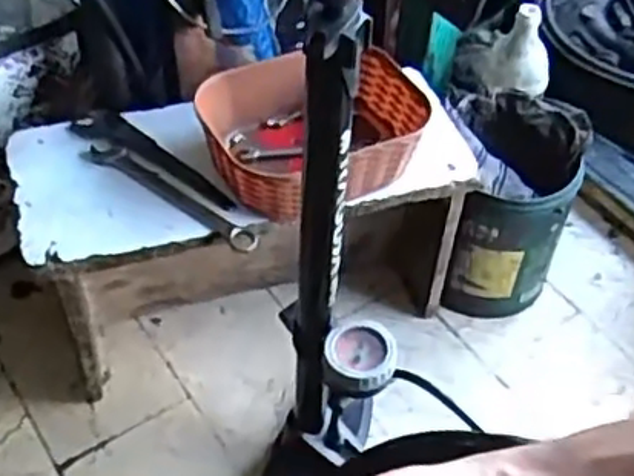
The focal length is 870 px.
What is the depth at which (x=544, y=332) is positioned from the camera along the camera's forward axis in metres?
1.049

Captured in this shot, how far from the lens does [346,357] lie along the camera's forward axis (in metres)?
0.720

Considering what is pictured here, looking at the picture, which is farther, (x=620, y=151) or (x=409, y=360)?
(x=620, y=151)

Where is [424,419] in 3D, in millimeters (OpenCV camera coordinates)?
(120, 203, 967)

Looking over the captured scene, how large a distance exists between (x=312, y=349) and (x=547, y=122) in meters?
0.432

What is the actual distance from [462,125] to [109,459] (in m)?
0.525

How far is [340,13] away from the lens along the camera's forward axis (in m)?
0.514

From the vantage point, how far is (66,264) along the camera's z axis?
31.17 inches

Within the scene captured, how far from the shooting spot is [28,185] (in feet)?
2.775

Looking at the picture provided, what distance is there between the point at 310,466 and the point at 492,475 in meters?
0.502

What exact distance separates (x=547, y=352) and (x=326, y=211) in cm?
45.9

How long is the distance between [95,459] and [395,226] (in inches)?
17.07

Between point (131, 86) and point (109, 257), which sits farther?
point (131, 86)

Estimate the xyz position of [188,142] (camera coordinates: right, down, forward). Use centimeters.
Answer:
(-12.8, -9.6, 87.5)

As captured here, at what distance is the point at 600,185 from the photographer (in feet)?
3.836

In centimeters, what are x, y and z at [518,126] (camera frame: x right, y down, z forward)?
(23.3, -12.9, 100.0)

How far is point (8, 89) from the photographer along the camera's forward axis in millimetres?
937

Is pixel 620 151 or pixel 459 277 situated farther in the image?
pixel 620 151

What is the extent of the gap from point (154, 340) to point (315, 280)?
36.5cm

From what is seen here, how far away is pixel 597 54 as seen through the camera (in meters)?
1.292

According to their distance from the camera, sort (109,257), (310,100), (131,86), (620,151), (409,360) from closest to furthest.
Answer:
(310,100)
(109,257)
(131,86)
(409,360)
(620,151)

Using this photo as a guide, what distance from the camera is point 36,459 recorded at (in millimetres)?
915

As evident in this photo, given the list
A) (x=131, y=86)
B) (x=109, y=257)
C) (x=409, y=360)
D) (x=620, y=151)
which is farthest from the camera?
(x=620, y=151)
